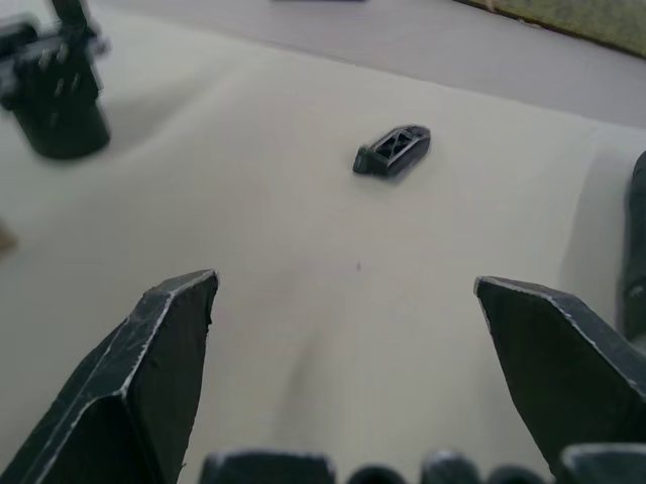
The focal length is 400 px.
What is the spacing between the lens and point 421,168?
259mm

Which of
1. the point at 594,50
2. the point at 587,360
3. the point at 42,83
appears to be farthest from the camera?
the point at 594,50

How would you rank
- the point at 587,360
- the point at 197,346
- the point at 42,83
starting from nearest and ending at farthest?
the point at 587,360 → the point at 197,346 → the point at 42,83

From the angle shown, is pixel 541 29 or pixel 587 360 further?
pixel 541 29

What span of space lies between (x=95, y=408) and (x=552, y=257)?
0.731ft

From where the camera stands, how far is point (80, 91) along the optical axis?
8.66 inches

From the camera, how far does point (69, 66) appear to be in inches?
8.21

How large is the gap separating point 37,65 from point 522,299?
0.244 m

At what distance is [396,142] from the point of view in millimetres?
252

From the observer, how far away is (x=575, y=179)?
0.862 ft

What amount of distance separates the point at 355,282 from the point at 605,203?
0.578ft

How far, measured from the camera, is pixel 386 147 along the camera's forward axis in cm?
24.9

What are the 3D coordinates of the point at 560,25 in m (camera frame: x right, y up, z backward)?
(0.268, 0.250, -0.451)

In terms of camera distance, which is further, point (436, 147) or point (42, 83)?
point (436, 147)

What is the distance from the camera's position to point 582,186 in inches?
10.20

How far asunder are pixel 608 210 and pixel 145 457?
27.9 centimetres

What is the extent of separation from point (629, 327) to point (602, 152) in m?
0.162

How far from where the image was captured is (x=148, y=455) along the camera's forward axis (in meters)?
0.061

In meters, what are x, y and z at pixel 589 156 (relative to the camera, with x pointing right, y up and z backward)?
(0.188, 0.062, -0.282)

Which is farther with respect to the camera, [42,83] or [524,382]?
[42,83]

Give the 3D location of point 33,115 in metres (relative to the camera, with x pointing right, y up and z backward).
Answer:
(-0.162, 0.070, -0.215)

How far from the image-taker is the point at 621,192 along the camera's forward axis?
0.844 ft

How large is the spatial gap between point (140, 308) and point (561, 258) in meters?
0.216
